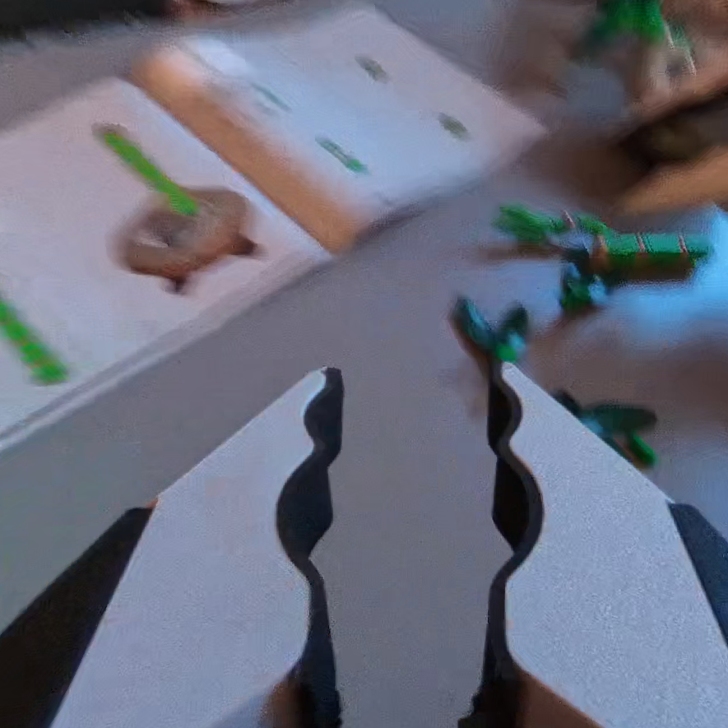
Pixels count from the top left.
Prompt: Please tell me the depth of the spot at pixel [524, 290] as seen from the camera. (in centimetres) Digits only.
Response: 36.2

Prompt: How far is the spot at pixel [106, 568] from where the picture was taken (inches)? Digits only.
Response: 3.4

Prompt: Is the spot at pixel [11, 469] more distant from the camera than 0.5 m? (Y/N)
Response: N

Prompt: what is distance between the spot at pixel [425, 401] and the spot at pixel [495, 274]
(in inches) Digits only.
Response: 3.8

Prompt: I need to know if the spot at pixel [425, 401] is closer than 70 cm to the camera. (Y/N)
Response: Y

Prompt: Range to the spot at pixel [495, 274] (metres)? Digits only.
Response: 0.366

